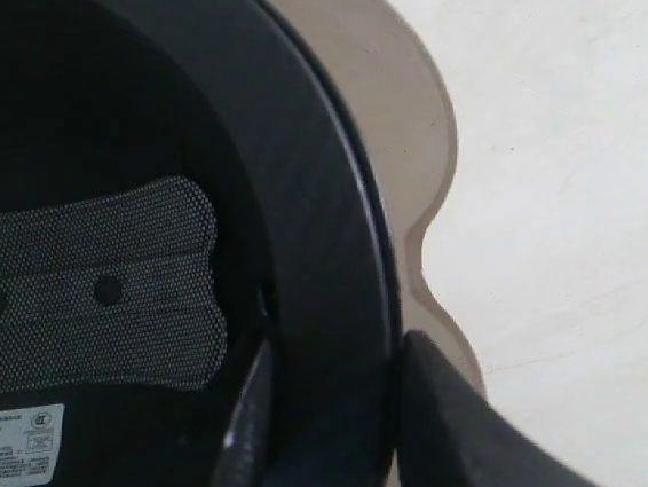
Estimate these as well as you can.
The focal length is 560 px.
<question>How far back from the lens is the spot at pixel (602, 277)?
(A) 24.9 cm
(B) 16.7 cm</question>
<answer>(A) 24.9 cm</answer>
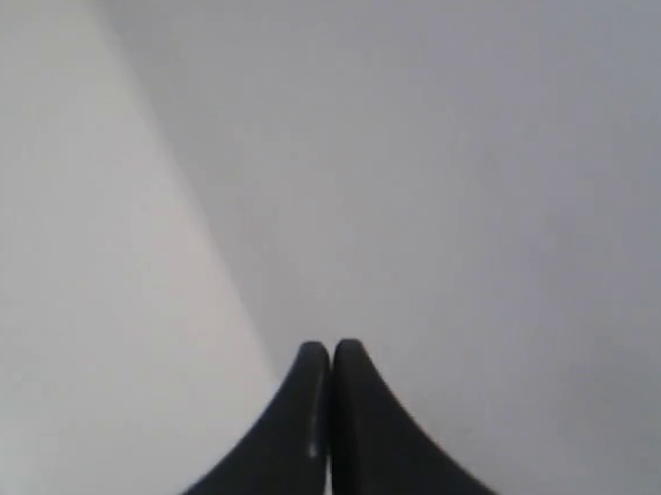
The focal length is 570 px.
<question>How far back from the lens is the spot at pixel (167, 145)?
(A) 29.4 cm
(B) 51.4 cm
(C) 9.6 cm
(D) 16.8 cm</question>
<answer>(B) 51.4 cm</answer>
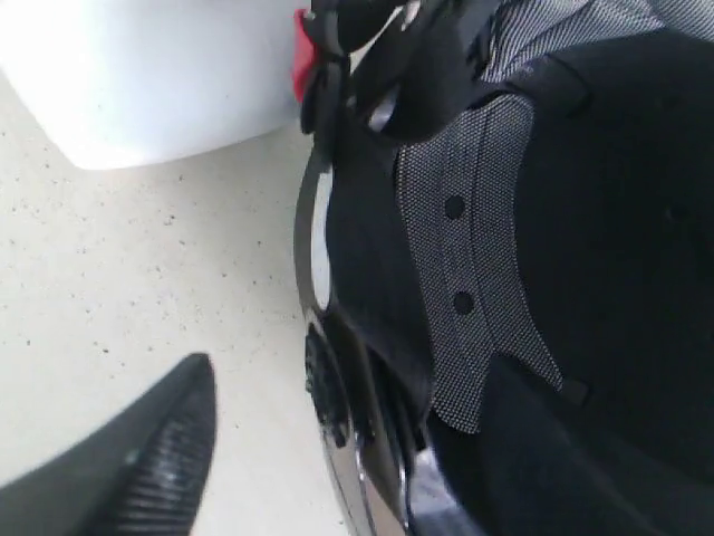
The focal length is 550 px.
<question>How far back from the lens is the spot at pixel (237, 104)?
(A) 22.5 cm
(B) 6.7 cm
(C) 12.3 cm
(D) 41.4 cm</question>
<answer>(A) 22.5 cm</answer>
